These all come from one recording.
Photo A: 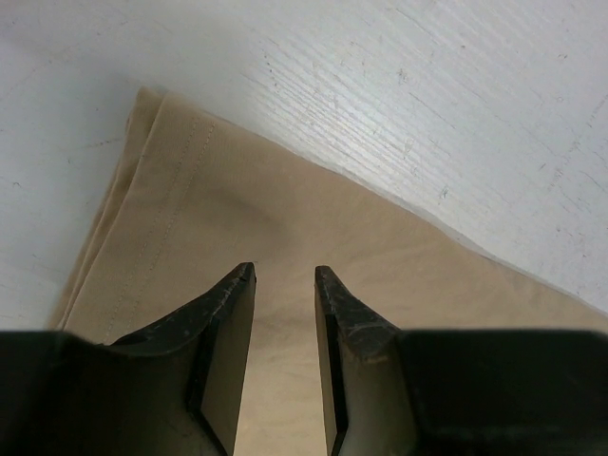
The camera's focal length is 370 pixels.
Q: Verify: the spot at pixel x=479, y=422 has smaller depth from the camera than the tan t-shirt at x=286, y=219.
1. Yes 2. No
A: 1.
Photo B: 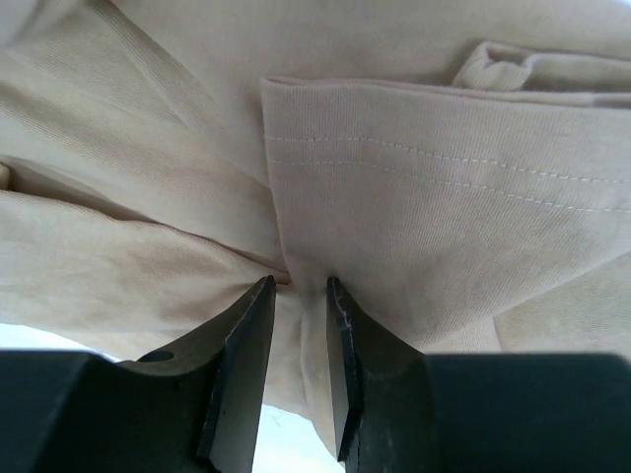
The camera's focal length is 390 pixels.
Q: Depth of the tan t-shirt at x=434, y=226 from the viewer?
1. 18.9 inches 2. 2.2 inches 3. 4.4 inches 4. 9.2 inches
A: 3.
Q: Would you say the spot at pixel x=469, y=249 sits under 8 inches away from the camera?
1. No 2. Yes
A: 2.
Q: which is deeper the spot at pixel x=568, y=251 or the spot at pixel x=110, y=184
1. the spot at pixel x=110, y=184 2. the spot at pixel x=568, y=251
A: 1.
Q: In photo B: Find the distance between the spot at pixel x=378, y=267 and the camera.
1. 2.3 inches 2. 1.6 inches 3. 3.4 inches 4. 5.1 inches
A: 4.
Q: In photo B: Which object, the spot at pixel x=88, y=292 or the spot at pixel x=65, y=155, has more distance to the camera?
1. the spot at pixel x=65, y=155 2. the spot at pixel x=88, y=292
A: 2.
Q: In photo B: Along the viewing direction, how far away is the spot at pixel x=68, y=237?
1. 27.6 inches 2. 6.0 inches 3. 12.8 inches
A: 2.
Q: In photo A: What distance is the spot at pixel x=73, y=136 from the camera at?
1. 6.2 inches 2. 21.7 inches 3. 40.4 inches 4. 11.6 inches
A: 1.
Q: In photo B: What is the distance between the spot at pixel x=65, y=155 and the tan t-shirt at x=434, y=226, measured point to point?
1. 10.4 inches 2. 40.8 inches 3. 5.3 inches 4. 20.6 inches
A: 3.
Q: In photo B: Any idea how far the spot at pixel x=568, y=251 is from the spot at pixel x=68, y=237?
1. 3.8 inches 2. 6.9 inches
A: 2.
